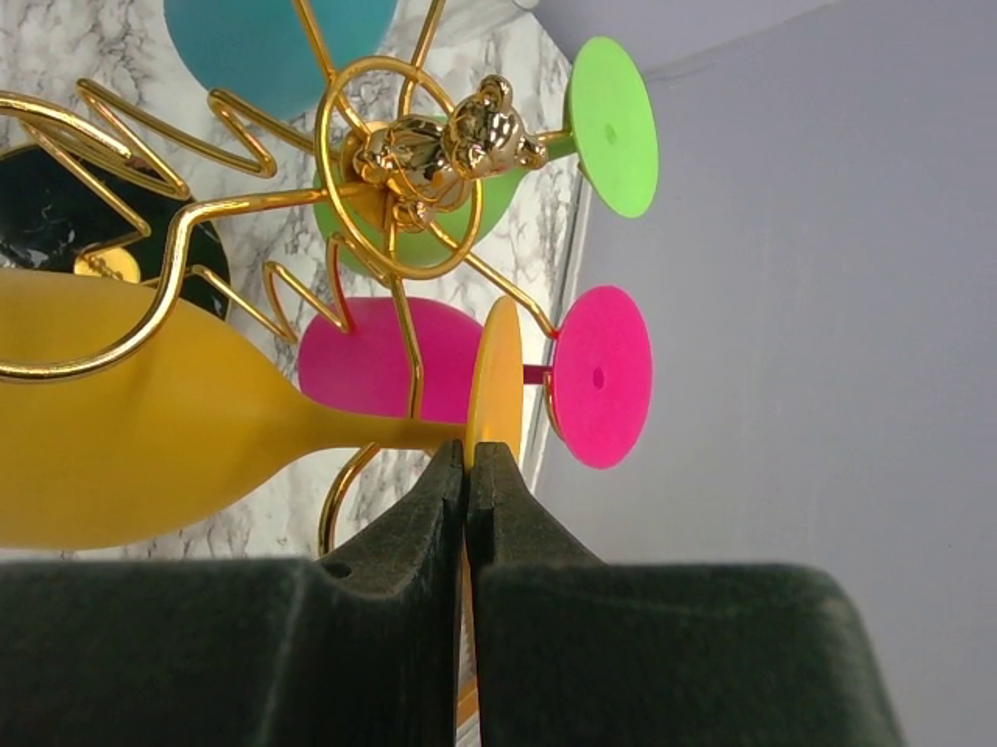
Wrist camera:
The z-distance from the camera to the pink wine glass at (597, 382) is 25 centimeters.
